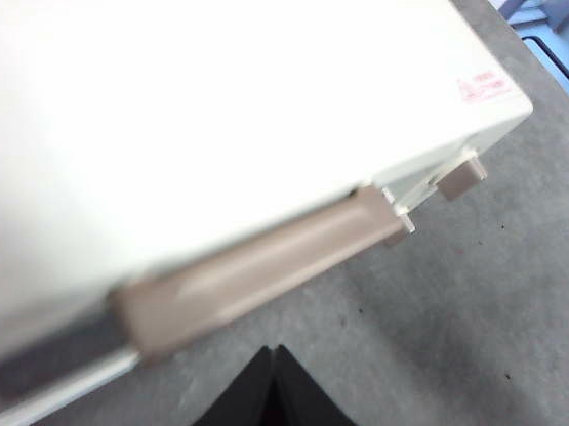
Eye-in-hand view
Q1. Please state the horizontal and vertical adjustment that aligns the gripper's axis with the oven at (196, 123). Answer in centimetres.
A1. Left: 3.1cm; up: 5.3cm.

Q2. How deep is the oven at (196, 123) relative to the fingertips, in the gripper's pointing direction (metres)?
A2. 0.076m.

